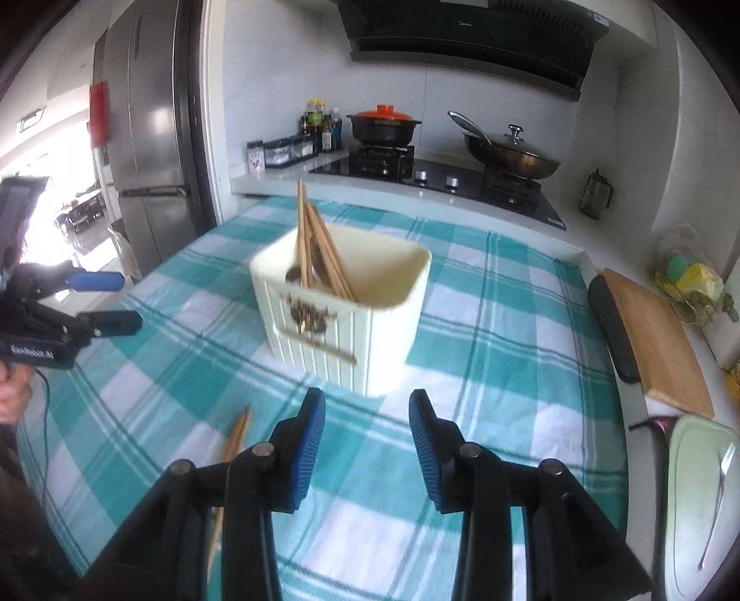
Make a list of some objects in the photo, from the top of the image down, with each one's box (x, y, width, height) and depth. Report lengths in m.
black pot: [347, 104, 74, 43], 0.729 m
metal spoon: [448, 111, 45, 35], 0.490 m
frying pan: [448, 111, 112, 68], 0.589 m
gas stove: [310, 146, 256, 84], 0.692 m
wooden chopstick: [307, 203, 50, 99], 0.321 m
cream plastic basket: [250, 224, 181, 173], 0.247 m
wooden chopstick: [207, 408, 46, 170], 0.242 m

